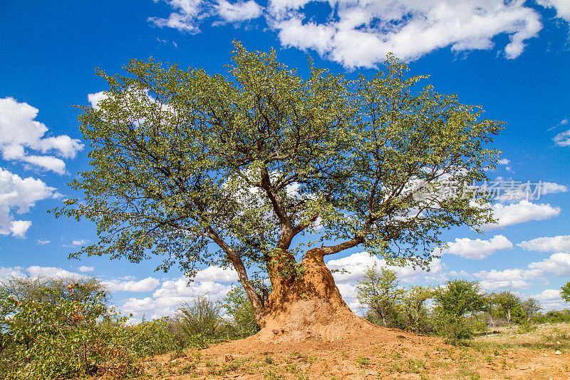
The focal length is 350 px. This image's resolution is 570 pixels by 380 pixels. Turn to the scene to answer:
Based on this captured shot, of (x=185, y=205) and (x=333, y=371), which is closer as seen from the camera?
(x=333, y=371)

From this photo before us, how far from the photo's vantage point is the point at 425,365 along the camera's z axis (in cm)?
952

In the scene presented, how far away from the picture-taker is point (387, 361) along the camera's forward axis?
9961 millimetres

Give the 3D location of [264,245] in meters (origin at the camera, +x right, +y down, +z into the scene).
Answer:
(-0.79, 2.16, 13.61)

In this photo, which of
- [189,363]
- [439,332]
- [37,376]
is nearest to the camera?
[37,376]

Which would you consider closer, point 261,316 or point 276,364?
point 276,364

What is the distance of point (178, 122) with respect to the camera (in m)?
14.5

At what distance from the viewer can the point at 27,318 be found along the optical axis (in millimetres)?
8172

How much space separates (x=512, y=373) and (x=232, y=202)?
35.3 ft

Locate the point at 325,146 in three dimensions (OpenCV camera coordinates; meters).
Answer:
(1.64, -1.74, 14.01)

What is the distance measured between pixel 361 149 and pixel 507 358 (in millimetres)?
8217

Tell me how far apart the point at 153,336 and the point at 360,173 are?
9778mm

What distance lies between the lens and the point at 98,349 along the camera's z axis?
28.8ft

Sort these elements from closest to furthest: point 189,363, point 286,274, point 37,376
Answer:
point 37,376, point 189,363, point 286,274

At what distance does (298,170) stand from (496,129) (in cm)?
810

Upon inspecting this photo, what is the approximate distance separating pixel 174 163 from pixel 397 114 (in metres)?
9.18

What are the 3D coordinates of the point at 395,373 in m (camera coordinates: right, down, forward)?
(2.77, 4.63, 8.84)

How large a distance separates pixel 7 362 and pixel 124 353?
317 cm

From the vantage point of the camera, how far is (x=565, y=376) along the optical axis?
27.0 ft

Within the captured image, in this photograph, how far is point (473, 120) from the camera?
13758 mm

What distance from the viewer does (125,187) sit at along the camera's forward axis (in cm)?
1362

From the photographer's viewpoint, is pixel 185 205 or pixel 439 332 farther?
pixel 439 332

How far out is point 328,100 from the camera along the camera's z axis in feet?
48.0
